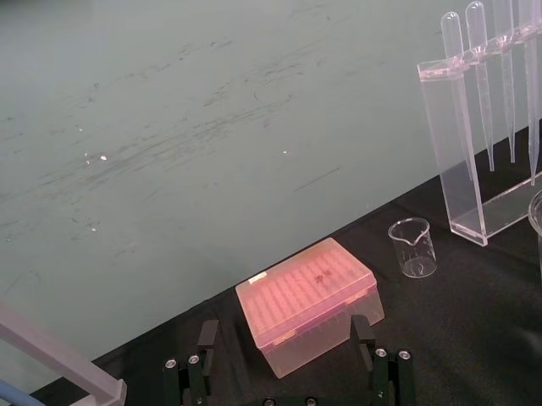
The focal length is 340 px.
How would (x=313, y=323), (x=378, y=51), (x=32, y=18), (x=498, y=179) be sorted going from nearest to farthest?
(x=313, y=323) < (x=498, y=179) < (x=32, y=18) < (x=378, y=51)

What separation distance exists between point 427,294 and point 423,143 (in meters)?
0.54

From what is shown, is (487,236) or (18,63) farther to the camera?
(18,63)

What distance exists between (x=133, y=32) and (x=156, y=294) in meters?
0.48

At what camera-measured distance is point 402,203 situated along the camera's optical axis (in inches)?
18.60

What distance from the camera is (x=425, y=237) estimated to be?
0.31 metres

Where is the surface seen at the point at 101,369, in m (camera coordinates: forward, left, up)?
(0.401, 0.208, -0.200)

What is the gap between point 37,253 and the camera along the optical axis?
0.59 meters

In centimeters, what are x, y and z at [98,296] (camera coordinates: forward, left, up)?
(64.7, 34.0, -18.1)

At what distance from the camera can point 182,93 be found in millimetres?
582

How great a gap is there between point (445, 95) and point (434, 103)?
0.050 feet

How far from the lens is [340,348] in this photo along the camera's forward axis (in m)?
0.30

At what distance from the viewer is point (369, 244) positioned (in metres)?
0.43

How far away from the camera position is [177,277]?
681 mm

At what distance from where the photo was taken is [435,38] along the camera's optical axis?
27.43 inches

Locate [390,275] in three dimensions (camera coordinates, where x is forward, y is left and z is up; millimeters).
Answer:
(359, -125, -78)

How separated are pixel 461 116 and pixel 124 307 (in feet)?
2.17

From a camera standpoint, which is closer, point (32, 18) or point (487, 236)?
point (487, 236)

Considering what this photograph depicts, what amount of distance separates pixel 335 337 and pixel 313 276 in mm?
58

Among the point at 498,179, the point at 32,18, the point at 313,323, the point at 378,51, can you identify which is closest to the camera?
the point at 313,323

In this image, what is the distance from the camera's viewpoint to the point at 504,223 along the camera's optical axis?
12.95 inches

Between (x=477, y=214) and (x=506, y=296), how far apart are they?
3.23 inches

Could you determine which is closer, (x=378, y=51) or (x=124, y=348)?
(x=124, y=348)
